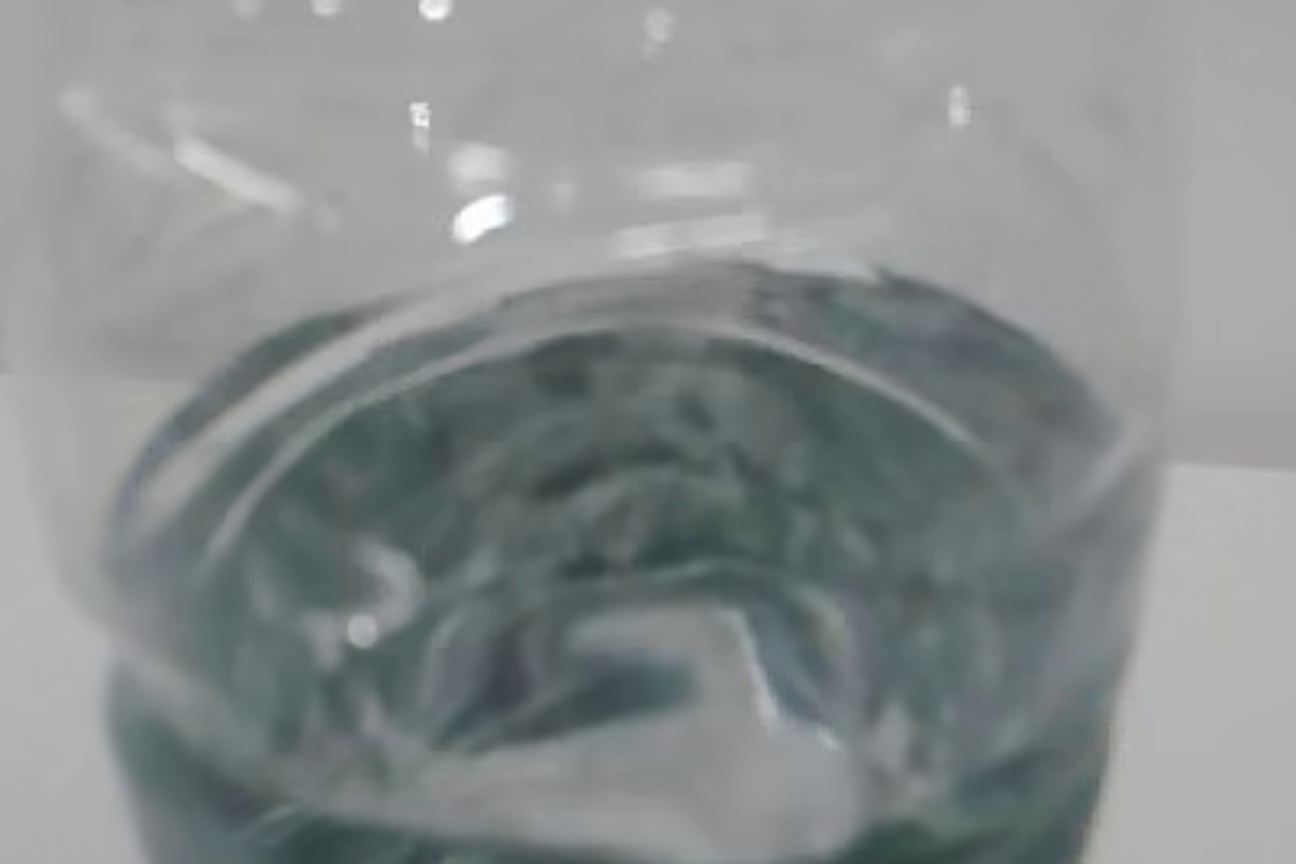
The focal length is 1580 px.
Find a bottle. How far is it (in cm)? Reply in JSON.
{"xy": [598, 259], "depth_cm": 32.6}
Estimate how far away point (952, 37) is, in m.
0.283
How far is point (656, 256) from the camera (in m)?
0.322
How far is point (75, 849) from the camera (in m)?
0.208
